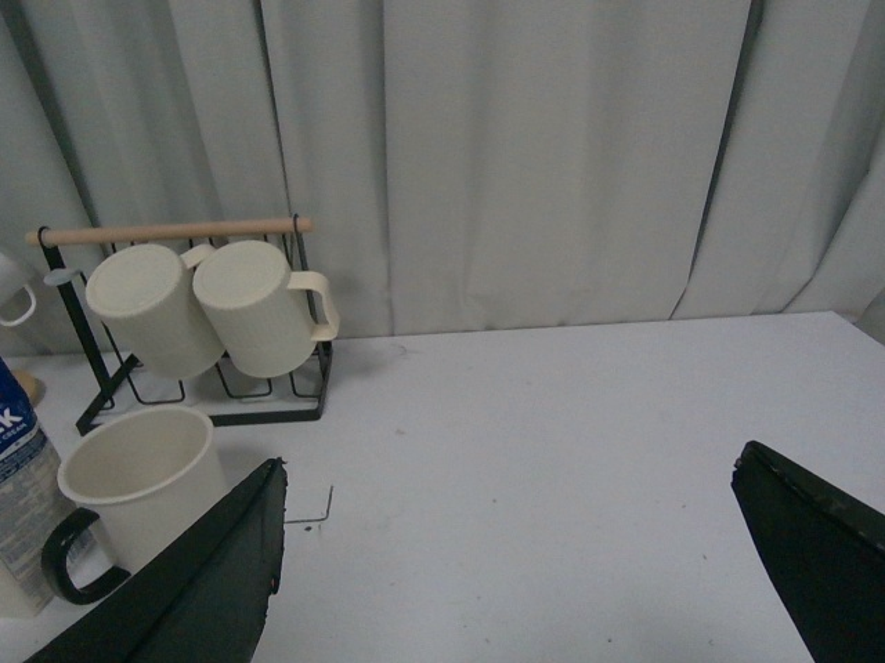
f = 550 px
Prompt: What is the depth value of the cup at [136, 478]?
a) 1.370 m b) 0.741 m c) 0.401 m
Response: c

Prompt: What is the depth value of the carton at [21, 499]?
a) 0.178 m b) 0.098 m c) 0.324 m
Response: c

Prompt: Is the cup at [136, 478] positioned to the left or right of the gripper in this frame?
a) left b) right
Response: a

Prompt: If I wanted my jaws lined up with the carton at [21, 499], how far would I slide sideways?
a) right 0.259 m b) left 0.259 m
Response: b

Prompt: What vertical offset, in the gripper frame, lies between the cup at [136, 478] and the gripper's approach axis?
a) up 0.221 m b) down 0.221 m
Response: b

